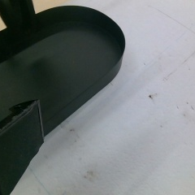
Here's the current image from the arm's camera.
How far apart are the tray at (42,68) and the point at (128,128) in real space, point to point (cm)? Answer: 14.7
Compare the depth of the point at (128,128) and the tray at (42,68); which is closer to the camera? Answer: point at (128,128)
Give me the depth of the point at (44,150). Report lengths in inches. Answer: 8.0
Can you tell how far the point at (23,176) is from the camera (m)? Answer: 0.191
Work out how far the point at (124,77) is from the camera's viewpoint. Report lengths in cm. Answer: 25.6
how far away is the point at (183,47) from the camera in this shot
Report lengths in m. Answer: 0.289
